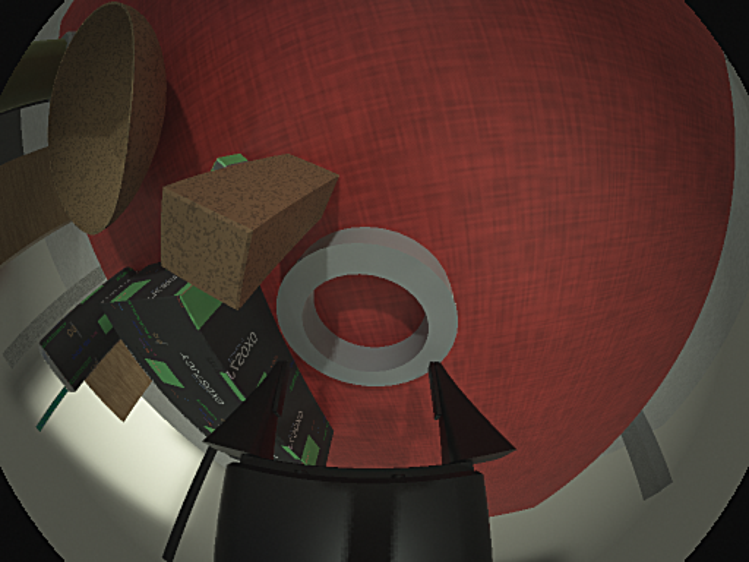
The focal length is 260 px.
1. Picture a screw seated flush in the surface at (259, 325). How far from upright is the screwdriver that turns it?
90 degrees
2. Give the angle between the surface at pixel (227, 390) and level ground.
1 degree
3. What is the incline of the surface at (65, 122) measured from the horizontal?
67 degrees
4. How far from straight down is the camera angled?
31 degrees
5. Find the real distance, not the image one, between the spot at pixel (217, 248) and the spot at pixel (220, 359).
3.8 inches
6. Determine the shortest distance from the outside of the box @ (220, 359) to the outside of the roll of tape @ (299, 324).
0.8 inches
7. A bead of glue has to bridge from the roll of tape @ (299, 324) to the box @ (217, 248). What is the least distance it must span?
0.4 inches
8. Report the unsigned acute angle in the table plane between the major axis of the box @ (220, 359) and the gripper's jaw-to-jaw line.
81 degrees
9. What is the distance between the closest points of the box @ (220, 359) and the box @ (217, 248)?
1.6 inches
